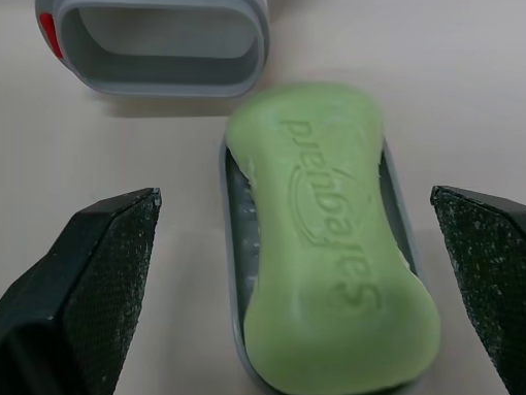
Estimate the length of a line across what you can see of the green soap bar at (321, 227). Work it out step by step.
Real span ≈ 8.7 cm
Edge pixels: (293, 85), (354, 394)
Span in the image = √((354 − 293)² + (394 − 85)²) = 315 px
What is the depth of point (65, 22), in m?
0.13
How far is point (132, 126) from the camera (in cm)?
15.5
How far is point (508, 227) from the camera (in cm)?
7.1
